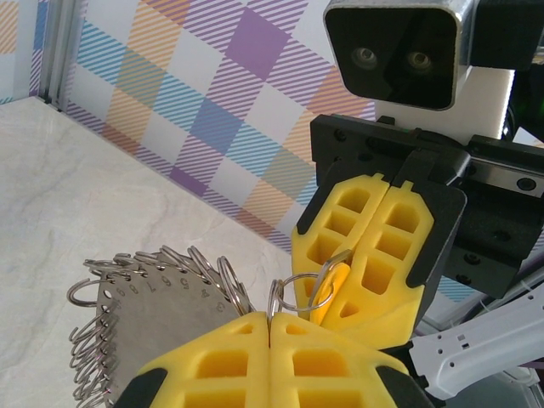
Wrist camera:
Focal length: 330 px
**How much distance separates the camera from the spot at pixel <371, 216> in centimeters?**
The spot at pixel <371, 216> is at a depth of 12.3 centimeters.

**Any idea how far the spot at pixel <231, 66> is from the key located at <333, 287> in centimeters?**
The distance from the spot at pixel <231, 66> to the key located at <333, 287> is 57.7 centimeters.

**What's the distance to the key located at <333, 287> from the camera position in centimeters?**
The key located at <333, 287> lies at roughly 10.9 centimeters from the camera.

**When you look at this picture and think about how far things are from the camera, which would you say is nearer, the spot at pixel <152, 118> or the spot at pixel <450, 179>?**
When the spot at pixel <152, 118> and the spot at pixel <450, 179> are compared by distance to the camera, the closer is the spot at pixel <450, 179>.

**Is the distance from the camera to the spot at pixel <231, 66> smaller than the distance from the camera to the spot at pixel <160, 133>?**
Yes

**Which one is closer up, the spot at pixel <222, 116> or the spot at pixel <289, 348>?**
Looking at the spot at pixel <222, 116> and the spot at pixel <289, 348>, what sits nearer the lens is the spot at pixel <289, 348>.

